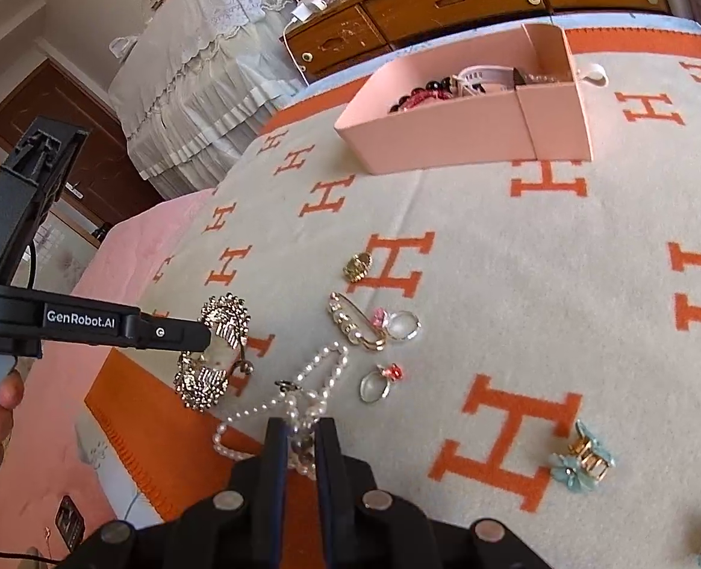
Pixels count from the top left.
What's the z-distance of point <195, 303> from the camera? 312 millimeters
Compute the norm of the vector from point <188, 76> to point <31, 506>. 1668 millimeters
Which one is less deep in the scene, point <188, 76> or point <31, 506>? point <31, 506>
Which is at a greater distance from the camera, point <236, 256> or point <440, 472>? point <236, 256>
For the log: distance between point <440, 472> and point <195, 303>? 263 millimeters
What depth does the camera see point <148, 200> at? 2987 millimeters
How far is point <309, 518> from where the picture was taken? 134 millimeters
